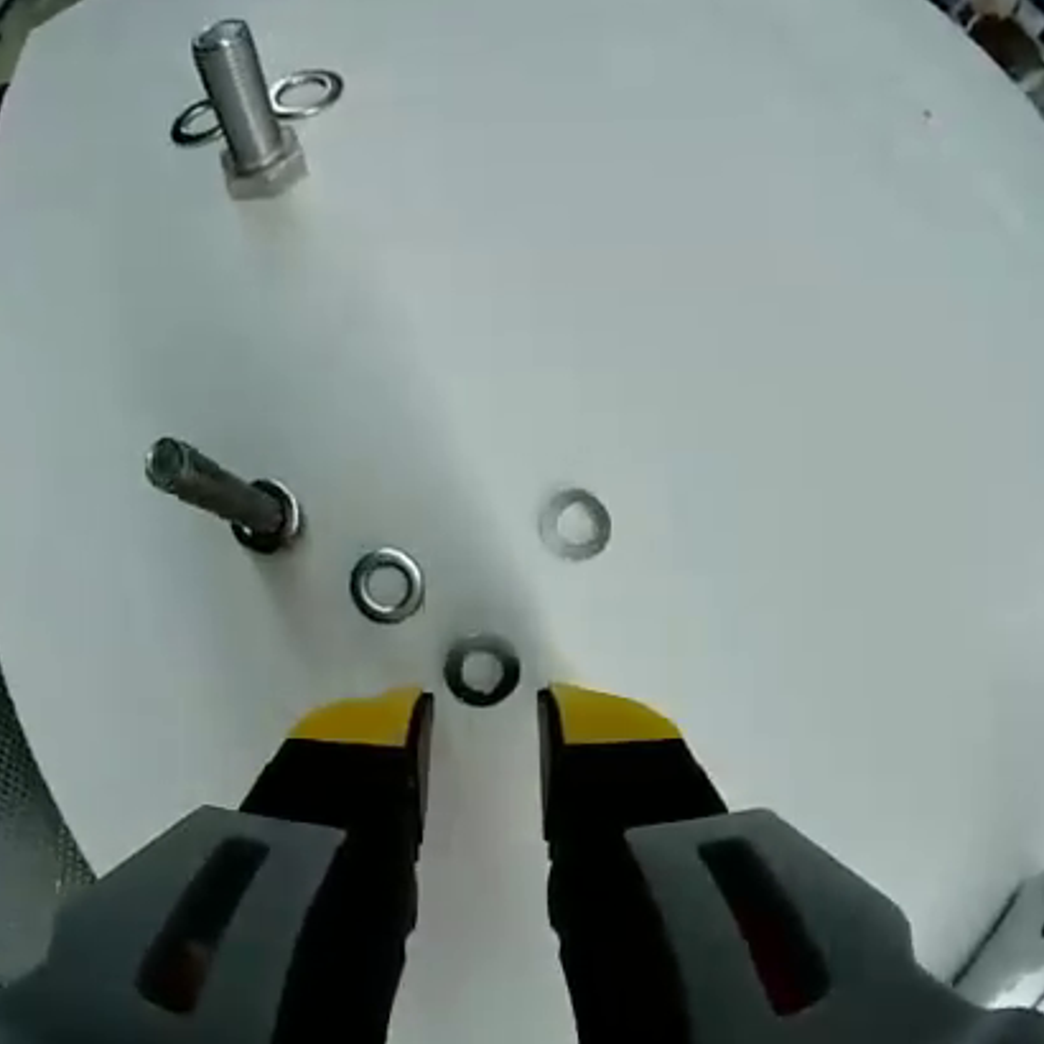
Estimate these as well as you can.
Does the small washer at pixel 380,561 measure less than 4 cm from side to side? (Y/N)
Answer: Y
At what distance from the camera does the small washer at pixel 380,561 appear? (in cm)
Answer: 14.0 cm
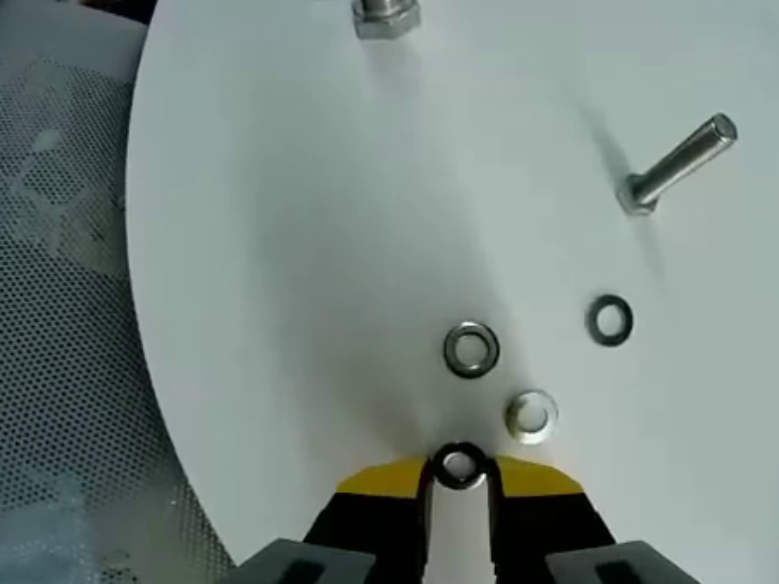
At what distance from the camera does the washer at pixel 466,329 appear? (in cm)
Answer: 12.7 cm
